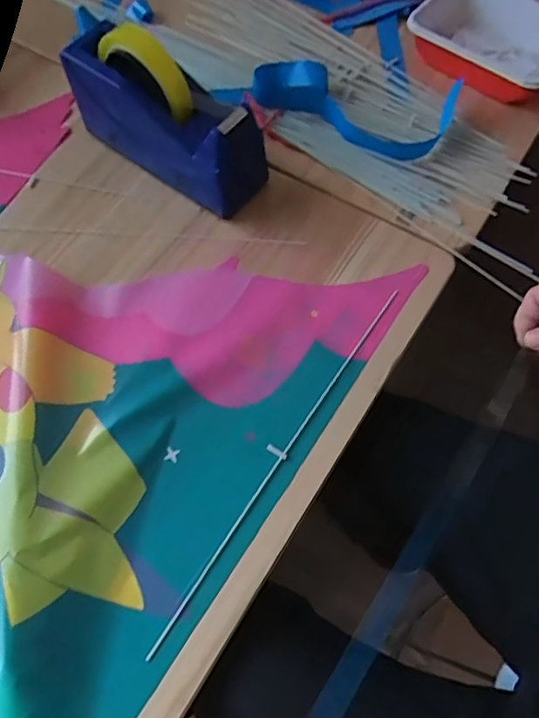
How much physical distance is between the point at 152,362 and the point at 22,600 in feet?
0.669

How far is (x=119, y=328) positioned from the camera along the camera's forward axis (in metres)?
0.487

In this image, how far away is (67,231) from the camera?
1.776ft

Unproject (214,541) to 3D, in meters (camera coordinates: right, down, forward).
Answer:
(-0.042, 0.142, 0.420)

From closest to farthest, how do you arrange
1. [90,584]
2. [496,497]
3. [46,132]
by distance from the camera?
[90,584], [496,497], [46,132]

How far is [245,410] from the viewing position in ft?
1.486

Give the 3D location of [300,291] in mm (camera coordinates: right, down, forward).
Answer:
(29, -62, 499)

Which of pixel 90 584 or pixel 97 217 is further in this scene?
pixel 97 217

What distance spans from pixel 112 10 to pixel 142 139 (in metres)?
0.273

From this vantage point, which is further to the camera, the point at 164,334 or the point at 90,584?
the point at 164,334

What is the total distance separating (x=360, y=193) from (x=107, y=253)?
0.843 feet

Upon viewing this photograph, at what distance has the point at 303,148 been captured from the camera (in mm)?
566

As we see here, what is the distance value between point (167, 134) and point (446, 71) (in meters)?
0.331

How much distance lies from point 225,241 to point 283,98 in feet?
0.615

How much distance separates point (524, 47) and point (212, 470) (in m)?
0.581

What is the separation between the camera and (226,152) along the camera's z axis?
468 millimetres

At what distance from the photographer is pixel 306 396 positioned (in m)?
0.461

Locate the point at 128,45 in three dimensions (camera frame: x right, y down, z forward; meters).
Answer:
(-0.124, -0.276, 0.476)

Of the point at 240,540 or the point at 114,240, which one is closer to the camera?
the point at 240,540

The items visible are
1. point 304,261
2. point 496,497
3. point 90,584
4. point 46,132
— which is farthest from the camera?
point 46,132

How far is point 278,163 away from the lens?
0.567 m

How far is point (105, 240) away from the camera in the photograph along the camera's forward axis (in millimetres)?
539

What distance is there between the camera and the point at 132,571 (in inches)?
15.93
